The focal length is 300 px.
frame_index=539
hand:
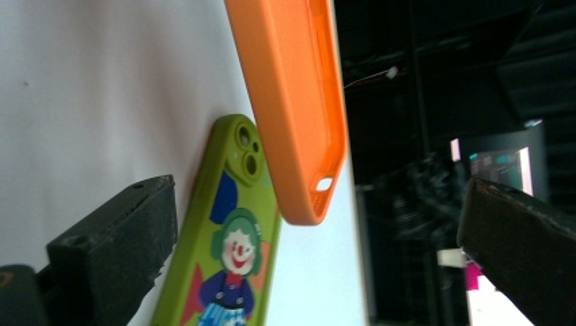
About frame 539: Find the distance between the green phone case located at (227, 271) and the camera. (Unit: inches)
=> ~6.2 inches.
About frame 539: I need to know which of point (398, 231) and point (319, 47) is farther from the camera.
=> Point (398, 231).
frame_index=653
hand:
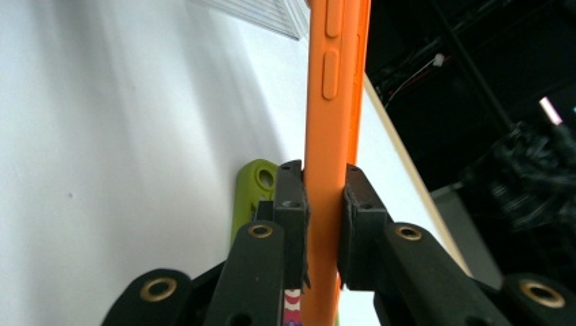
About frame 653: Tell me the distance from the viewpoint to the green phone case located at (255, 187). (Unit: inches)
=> ~7.2 inches.
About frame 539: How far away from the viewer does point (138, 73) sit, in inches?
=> ~5.2 inches.
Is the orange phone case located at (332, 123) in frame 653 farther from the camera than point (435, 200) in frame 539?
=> No.
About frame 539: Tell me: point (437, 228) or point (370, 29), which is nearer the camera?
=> Point (437, 228).
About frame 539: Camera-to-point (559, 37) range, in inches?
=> ~70.5 inches.
